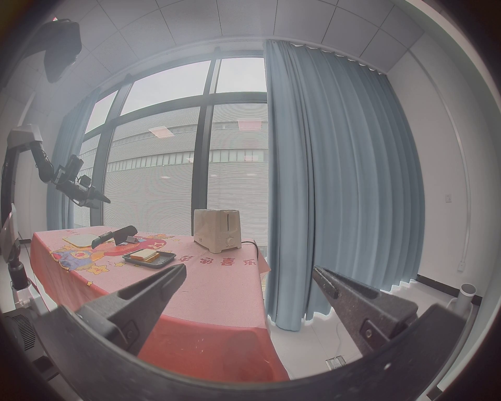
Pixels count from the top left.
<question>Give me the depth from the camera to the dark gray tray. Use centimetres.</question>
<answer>39.7</answer>
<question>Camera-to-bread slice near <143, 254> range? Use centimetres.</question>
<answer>34.5</answer>
